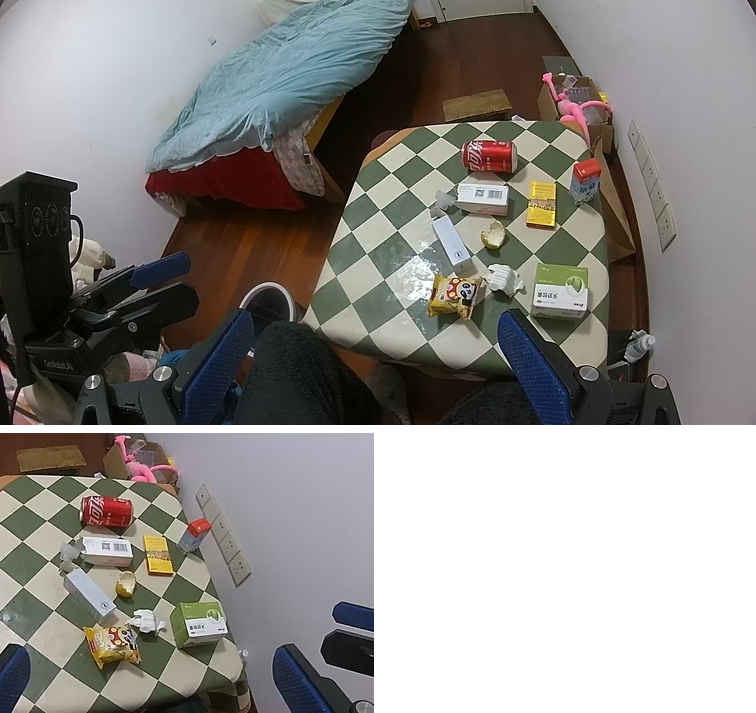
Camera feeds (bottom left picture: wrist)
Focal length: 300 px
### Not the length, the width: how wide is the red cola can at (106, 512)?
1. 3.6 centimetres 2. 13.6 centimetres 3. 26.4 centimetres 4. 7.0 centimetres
4

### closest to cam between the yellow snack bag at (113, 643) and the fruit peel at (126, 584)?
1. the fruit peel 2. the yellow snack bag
2

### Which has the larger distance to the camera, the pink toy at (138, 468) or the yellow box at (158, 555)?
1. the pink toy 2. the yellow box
1

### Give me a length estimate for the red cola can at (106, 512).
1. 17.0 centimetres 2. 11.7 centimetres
2

